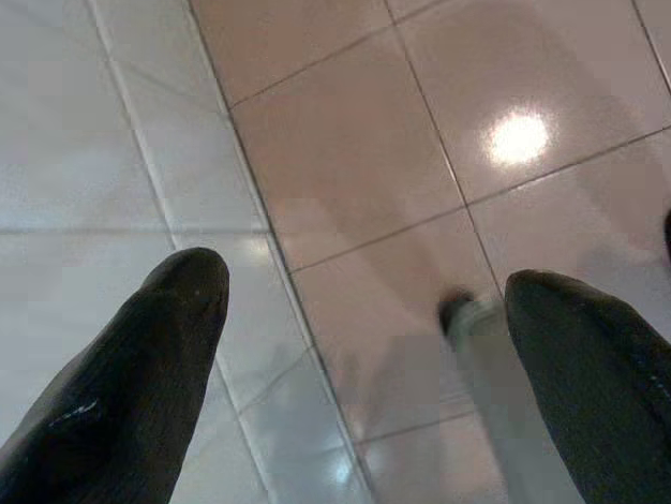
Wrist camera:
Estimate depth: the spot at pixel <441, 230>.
24.1 inches
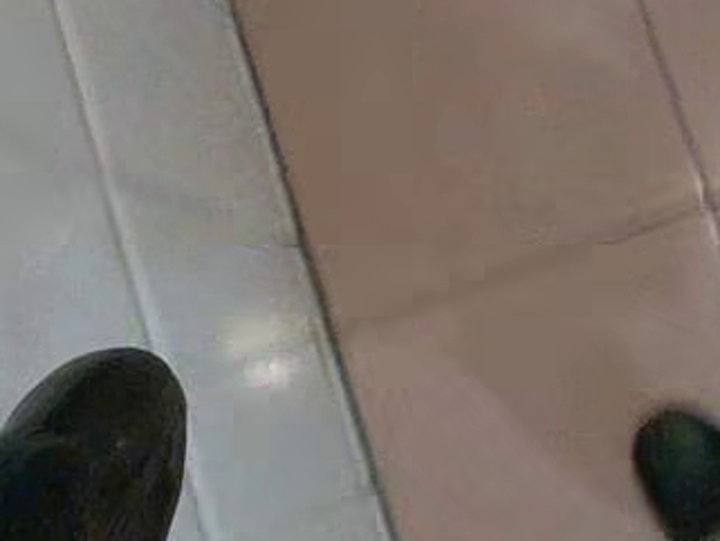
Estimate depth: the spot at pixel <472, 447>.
25.6 inches
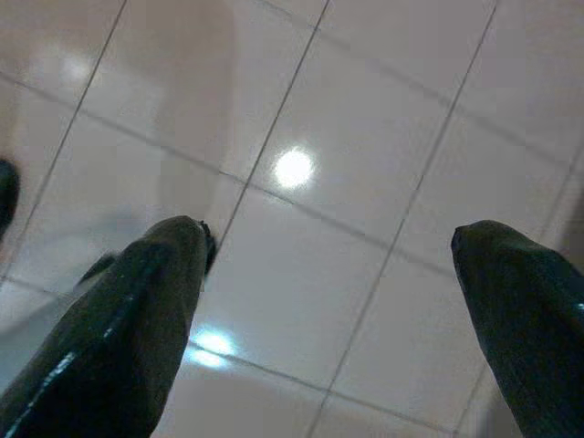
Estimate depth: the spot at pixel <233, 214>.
25.0 inches
